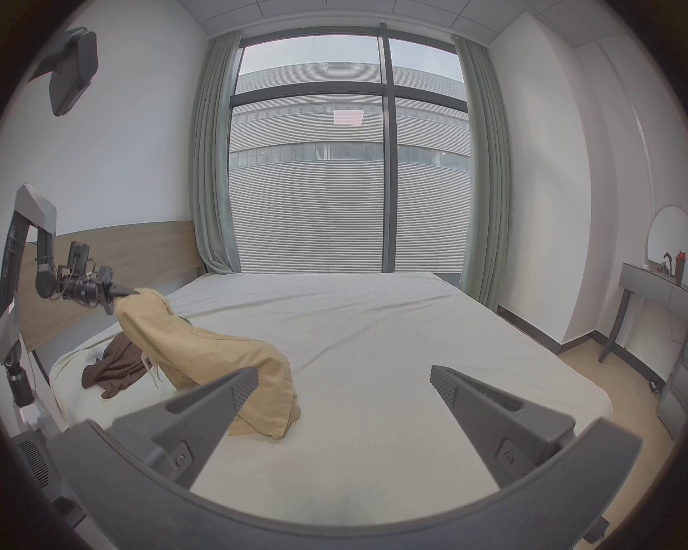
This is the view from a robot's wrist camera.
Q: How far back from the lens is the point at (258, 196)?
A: 55.3 in.
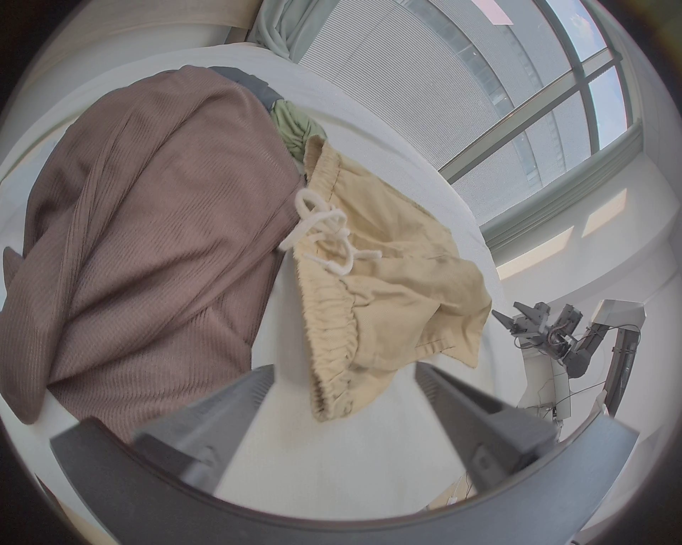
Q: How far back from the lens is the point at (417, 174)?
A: 23.6 in.
